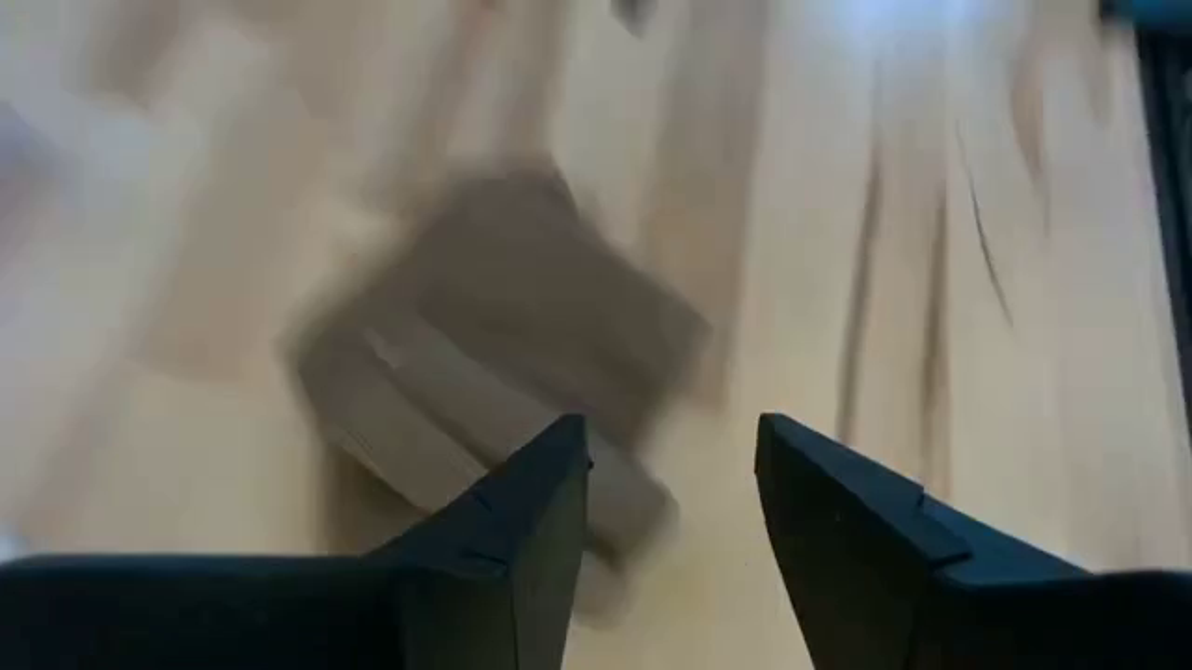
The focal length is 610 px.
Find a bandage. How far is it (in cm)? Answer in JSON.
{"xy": [494, 354], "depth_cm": 23.6}
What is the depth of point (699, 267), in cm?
25.6
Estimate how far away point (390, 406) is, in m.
0.226
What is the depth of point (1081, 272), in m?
0.269
